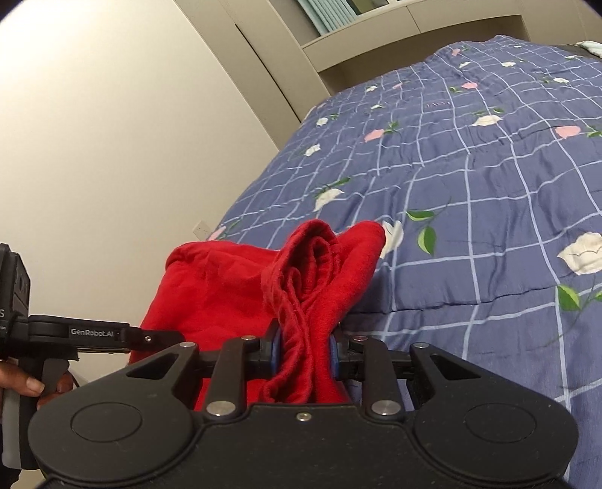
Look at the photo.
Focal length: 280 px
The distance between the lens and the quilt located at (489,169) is 25.6 cm.
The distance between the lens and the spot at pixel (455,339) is 16.0 cm.
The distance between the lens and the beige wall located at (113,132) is 96.4 cm.
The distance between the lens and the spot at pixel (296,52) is 136.6 cm.
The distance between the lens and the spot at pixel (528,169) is 21.9 cm.
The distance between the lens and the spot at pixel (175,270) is 27.6 cm.
